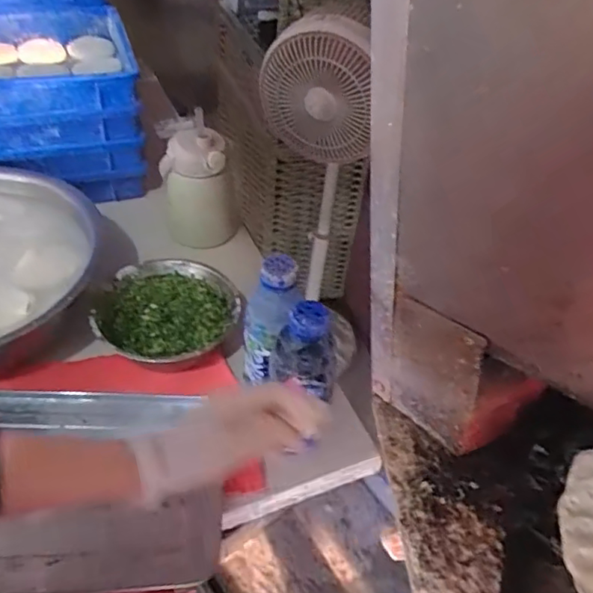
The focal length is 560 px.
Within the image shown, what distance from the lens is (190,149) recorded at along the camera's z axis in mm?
834

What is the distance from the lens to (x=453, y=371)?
0.508m

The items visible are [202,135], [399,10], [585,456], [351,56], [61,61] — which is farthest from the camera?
[61,61]

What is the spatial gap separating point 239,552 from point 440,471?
0.421m

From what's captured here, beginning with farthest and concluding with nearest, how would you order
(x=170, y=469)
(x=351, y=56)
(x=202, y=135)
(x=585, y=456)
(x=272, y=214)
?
(x=272, y=214) > (x=351, y=56) > (x=202, y=135) > (x=585, y=456) > (x=170, y=469)

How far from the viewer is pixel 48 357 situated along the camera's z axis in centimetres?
73.6

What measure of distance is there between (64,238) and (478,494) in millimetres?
616

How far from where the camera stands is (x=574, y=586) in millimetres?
415

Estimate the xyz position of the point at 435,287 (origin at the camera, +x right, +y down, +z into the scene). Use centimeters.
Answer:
(11.3, -0.7, 46.0)

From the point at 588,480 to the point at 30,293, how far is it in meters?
0.652

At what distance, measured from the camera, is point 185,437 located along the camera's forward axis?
0.428 metres

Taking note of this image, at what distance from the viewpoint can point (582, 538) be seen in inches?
17.09

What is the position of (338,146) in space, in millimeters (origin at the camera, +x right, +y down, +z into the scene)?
(76, -276, 1040)

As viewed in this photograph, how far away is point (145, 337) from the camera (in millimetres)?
723

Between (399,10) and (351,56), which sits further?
(351,56)

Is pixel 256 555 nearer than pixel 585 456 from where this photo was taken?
No

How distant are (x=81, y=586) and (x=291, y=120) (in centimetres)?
81.1

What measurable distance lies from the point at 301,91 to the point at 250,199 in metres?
0.609

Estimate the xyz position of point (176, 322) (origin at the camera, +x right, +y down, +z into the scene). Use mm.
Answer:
(-160, 35, 743)

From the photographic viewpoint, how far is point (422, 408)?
0.581 meters

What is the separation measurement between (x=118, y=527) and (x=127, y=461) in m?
0.198

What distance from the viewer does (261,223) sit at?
1617mm

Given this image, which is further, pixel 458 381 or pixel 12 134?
pixel 12 134
